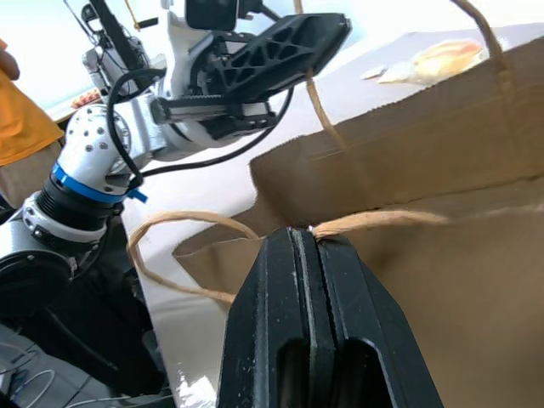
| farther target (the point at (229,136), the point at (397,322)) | the point at (229,136) |
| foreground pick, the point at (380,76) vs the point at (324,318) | the point at (324,318) |
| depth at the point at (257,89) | 17.8 cm |
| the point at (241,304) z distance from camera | 6.6 cm |
